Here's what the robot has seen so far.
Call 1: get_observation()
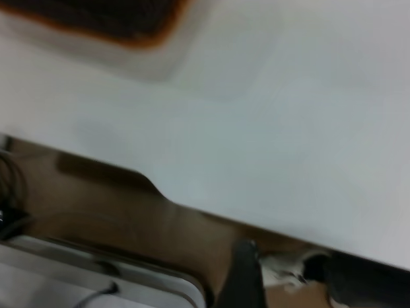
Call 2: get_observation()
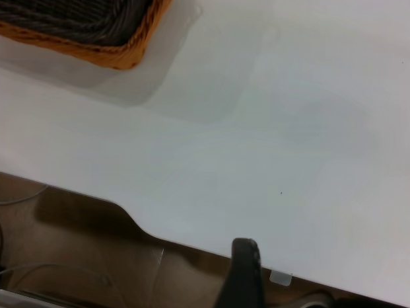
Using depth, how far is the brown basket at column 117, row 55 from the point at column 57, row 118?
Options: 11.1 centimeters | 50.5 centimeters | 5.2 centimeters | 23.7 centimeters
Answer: 11.1 centimeters
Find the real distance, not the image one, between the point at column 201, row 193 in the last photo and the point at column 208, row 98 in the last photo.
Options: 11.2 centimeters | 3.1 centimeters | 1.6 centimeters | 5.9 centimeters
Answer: 11.2 centimeters
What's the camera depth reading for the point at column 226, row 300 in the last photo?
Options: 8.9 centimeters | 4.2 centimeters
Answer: 8.9 centimeters
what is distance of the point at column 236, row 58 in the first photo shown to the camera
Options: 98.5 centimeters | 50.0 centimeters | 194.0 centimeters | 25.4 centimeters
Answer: 50.0 centimeters
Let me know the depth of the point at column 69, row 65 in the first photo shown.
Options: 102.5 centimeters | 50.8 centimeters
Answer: 50.8 centimeters
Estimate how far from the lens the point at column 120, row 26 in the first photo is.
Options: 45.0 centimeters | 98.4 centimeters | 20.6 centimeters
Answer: 45.0 centimeters
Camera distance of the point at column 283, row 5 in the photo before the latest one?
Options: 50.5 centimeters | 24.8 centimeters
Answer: 50.5 centimeters
